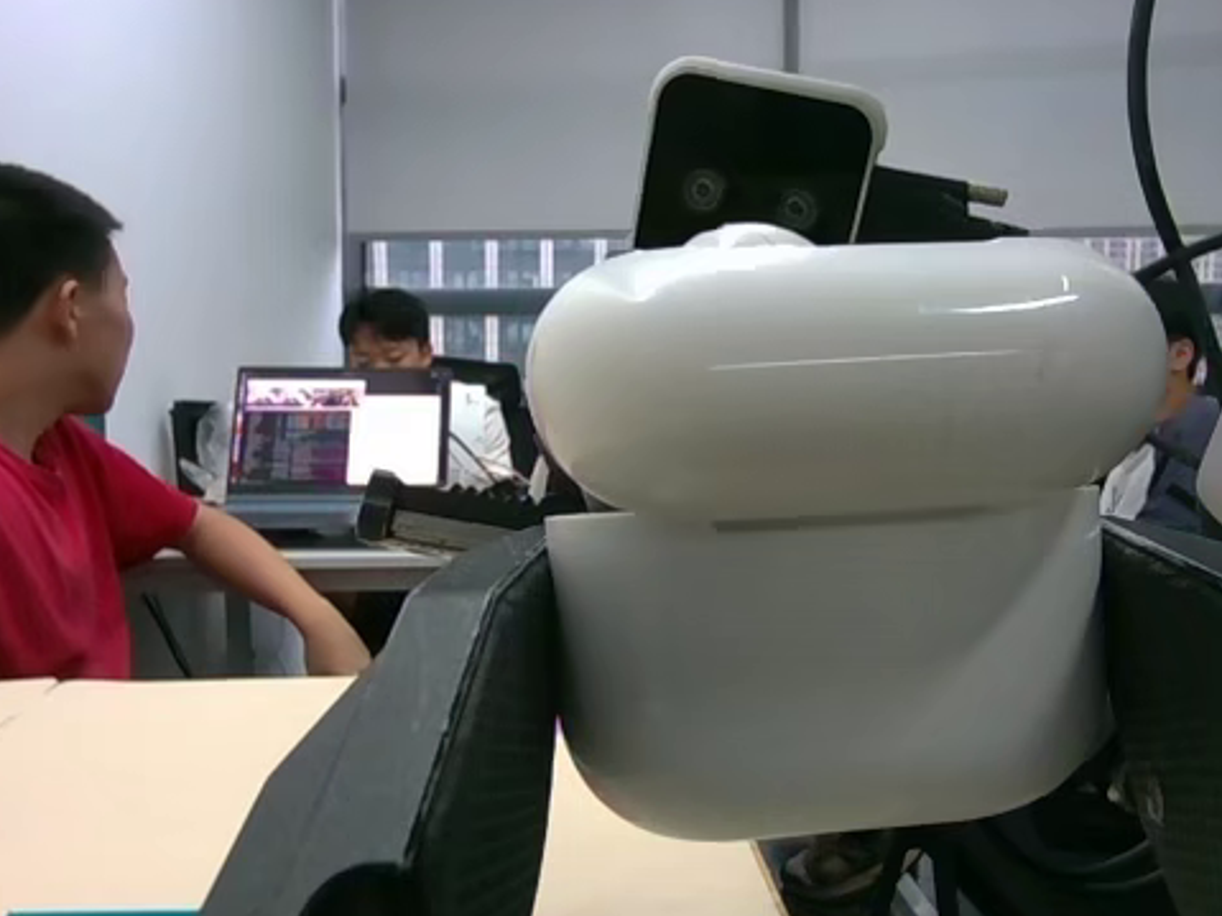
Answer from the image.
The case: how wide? 4.9 cm or so.
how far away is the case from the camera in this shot Roughly 8.6 cm from the viewpoint.
